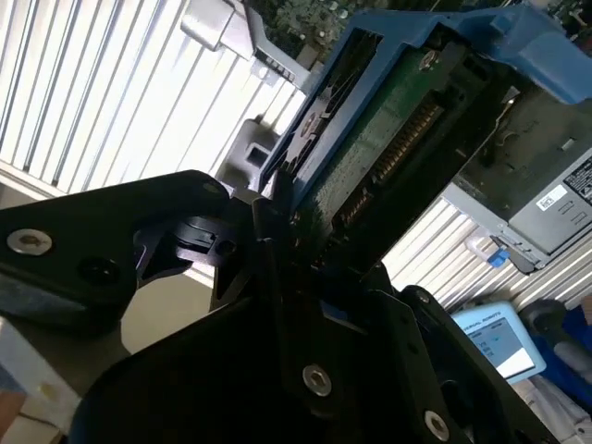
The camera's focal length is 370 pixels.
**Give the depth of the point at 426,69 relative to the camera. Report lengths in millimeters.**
96 mm

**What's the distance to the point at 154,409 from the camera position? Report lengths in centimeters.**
5.7 cm

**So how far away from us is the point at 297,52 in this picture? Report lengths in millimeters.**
414 mm

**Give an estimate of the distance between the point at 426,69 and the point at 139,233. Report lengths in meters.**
0.084 m

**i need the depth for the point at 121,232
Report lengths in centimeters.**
8.0 cm

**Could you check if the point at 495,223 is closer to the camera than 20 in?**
yes

